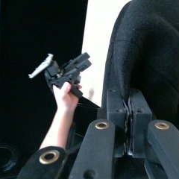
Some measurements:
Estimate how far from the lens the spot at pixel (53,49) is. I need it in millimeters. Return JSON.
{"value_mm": 1276}
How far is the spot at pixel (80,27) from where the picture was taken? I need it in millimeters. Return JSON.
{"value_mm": 1313}
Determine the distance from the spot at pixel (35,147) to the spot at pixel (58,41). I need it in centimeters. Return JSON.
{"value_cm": 89.2}
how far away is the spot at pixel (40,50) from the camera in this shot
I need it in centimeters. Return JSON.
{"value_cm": 124.5}
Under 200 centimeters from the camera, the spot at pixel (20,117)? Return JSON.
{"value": true}
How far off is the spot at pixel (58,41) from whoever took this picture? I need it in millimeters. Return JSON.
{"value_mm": 1277}
